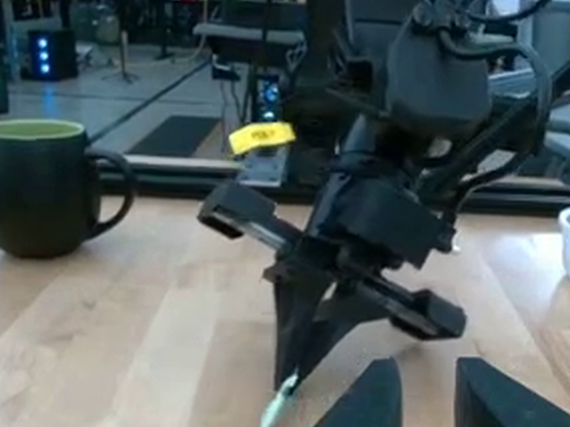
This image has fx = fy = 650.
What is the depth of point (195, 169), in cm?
77.0
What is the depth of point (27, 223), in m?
0.528
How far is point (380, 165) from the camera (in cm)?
39.5
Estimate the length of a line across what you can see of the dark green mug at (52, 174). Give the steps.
True size ≈ 11.8 cm
Opposite edges: (52, 121), (52, 255)
Size in pixels = 255 − 121 = 134 px
